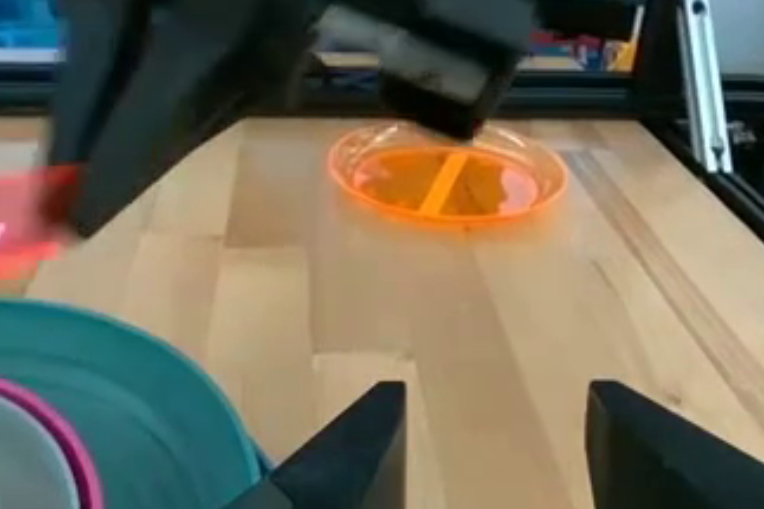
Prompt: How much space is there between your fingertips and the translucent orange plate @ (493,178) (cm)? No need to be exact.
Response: Distance is 43 centimetres.

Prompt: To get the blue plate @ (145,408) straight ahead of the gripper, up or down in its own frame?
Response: In the gripper's frame, the vertical direction toward the blue plate @ (145,408) is down.

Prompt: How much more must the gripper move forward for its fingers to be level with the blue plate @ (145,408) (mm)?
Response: Approx. 149 millimetres.

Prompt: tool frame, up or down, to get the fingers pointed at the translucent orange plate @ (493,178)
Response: For pointing at the translucent orange plate @ (493,178), the required vertical shift in the end effector's frame is down.

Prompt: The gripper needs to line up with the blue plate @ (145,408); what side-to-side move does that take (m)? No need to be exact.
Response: Roughly 0.11 metres left for the blue plate @ (145,408).

